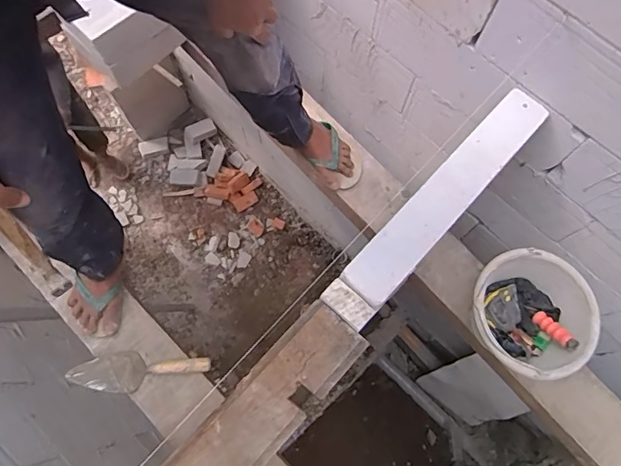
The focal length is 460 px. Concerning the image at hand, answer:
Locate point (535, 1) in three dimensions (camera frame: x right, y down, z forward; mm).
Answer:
(417, -430, 851)

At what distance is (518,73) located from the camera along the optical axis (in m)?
0.99

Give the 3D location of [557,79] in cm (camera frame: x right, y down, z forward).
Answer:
(50.0, -31.1, 92.8)

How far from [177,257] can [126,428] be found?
3.945 ft

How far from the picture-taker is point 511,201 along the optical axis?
4.342 feet

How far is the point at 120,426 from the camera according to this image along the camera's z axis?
1734 mm

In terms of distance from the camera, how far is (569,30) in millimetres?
843

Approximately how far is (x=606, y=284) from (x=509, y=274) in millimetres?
429

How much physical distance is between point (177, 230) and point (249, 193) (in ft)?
1.66

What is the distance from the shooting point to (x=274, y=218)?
115.22 inches

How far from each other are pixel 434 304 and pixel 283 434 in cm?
200.4

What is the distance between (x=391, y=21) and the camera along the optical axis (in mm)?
1149

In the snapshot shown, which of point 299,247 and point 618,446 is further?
point 299,247

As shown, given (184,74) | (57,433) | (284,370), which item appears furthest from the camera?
(184,74)

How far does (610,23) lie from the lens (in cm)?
78.7

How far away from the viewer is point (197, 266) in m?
2.83

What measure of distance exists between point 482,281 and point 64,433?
4.236 ft

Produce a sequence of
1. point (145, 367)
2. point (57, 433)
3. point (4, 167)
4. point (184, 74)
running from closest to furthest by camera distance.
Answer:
point (4, 167), point (145, 367), point (57, 433), point (184, 74)

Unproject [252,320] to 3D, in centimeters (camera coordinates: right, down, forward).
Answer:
(-35.1, 52.7, 277.8)

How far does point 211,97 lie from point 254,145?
0.41m

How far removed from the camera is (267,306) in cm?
281.8

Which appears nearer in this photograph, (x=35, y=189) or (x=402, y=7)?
(x=35, y=189)
